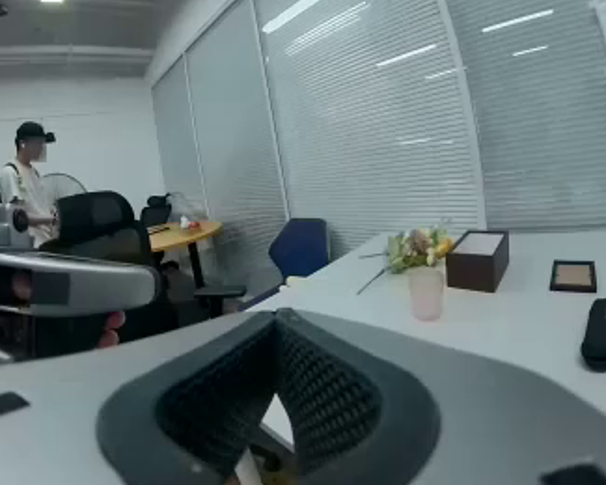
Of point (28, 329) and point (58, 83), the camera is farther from point (58, 83).
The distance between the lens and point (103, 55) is 2.25 m.
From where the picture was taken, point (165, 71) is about 2.52 m away.
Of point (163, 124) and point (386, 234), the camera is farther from point (163, 124).
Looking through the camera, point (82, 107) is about 2.56 m away.
